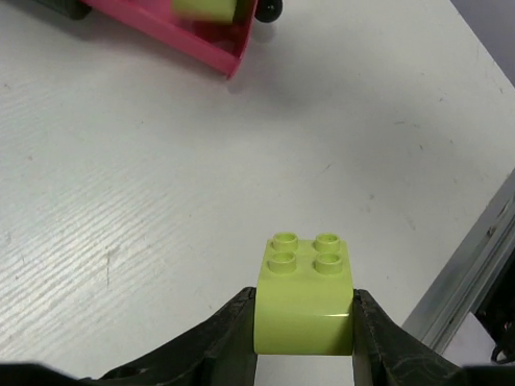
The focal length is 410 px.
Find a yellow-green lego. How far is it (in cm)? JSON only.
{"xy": [304, 295], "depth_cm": 13.3}
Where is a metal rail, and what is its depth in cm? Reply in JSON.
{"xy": [485, 248], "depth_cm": 47.7}
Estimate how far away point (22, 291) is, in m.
0.26
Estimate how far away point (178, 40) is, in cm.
31.4
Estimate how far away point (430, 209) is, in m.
0.44
